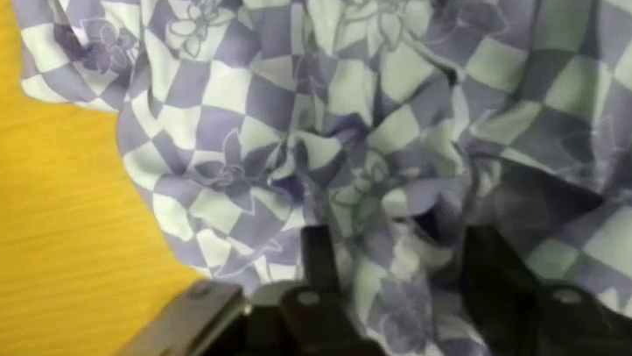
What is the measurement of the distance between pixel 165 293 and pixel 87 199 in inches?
2.13

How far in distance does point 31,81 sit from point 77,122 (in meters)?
0.025

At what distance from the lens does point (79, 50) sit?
23.2cm

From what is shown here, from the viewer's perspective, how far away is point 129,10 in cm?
22.0

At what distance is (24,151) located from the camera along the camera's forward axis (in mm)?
264

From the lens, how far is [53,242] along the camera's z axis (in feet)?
0.915

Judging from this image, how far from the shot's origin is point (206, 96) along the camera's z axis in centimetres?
21.0

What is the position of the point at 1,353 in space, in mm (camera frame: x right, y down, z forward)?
(-152, 85, 302)

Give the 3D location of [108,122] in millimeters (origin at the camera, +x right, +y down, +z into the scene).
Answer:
(-84, -22, 258)

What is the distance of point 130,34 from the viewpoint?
224 mm

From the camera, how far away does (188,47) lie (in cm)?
21.2

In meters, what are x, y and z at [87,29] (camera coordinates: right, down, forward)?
(-0.081, -0.052, 0.227)

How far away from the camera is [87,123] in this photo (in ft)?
0.847

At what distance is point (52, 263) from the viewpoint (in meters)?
0.283
